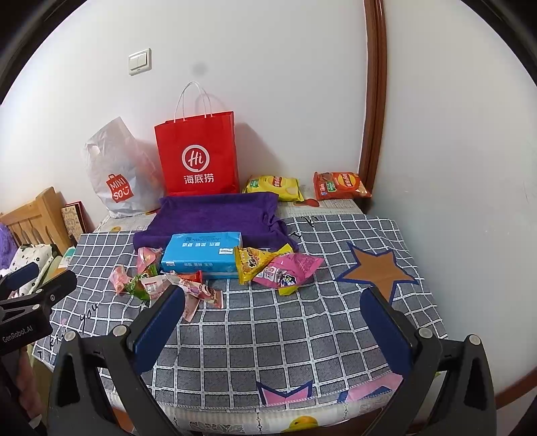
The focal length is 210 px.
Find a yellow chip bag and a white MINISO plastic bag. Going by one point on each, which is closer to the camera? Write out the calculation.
Yellow chip bag: at (284, 186), depth ≈ 65.1 cm
White MINISO plastic bag: at (126, 179), depth ≈ 50.0 cm
Depths: 50.0 < 65.1
Closer: white MINISO plastic bag
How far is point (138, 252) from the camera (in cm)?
36.8
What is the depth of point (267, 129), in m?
0.63
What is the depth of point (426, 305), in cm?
32.2
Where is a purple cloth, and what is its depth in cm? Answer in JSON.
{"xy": [248, 214], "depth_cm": 57.5}
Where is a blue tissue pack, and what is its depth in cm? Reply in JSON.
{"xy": [189, 252], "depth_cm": 37.4}
